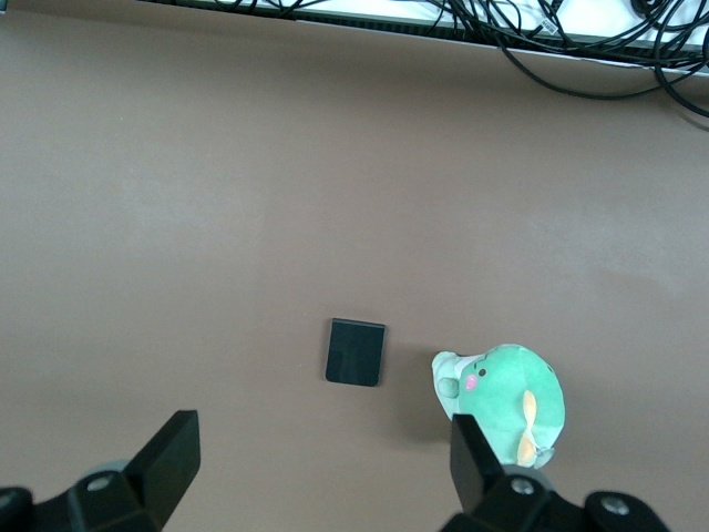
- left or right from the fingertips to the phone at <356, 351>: right
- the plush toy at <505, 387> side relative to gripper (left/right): right
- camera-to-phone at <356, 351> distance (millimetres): 579
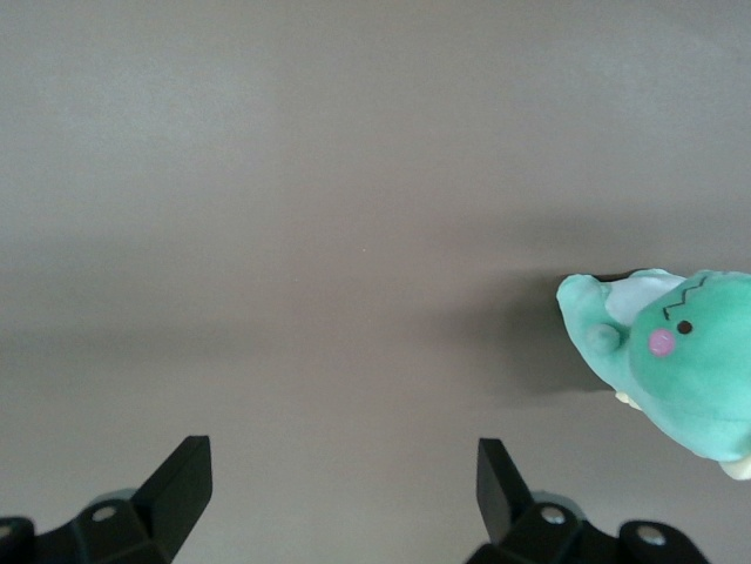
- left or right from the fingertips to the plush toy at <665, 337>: right
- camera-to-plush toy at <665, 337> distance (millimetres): 286
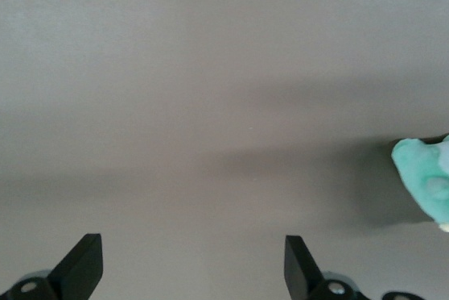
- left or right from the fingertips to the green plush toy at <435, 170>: right
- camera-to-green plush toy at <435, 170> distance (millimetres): 330
